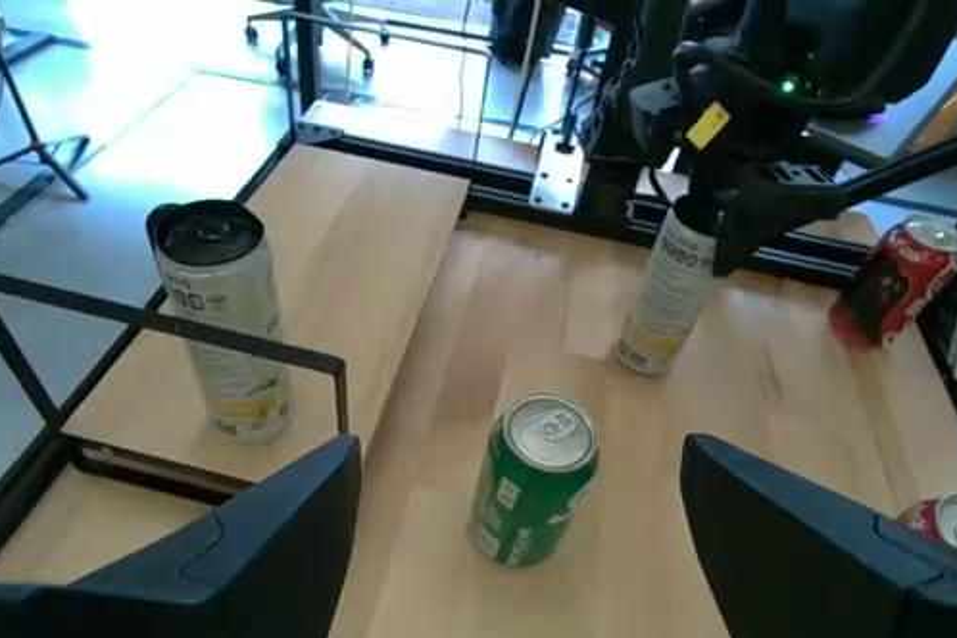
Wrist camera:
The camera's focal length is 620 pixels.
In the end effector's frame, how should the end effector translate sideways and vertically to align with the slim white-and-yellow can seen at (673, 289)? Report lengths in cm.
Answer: right 16 cm; down 6 cm
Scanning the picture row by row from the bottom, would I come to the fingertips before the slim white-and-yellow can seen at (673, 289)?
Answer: yes
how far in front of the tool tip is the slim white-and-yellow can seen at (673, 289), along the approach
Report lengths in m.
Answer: 0.37 m
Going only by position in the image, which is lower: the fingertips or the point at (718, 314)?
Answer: the fingertips
